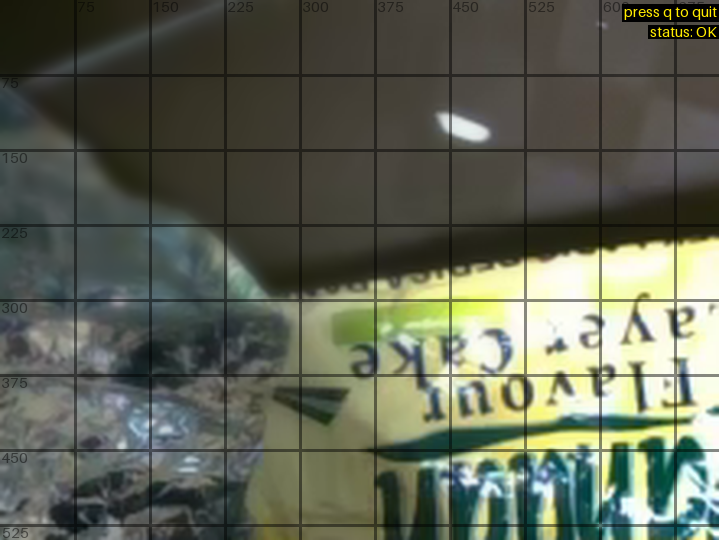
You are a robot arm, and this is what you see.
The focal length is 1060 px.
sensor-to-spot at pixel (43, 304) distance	9.8 centimetres
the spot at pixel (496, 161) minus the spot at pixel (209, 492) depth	2.4 centimetres
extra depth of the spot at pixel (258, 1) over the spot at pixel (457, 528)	2.5 centimetres
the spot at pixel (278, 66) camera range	12.3 centimetres
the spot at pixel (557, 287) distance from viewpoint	10.7 centimetres
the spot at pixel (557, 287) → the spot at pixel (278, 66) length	4.2 centimetres
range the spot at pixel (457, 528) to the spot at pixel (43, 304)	4.4 centimetres
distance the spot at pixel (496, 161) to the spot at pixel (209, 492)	5.1 centimetres
